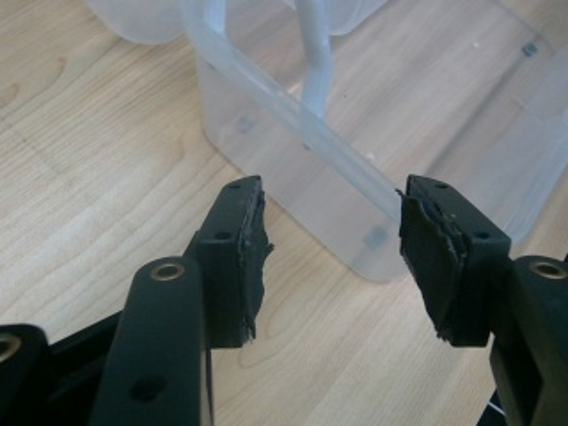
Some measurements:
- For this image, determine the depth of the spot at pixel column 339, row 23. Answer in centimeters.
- Approx. 31.1 centimeters.
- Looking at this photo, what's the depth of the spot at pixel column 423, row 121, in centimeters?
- Approx. 29.2 centimeters.
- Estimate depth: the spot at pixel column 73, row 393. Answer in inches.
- Approx. 2.5 inches.
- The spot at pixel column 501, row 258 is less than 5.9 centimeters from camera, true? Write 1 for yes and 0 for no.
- 0
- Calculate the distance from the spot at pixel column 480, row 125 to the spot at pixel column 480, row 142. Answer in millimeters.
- Approx. 17 millimeters.
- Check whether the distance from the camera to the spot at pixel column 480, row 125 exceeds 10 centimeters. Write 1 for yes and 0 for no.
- 1
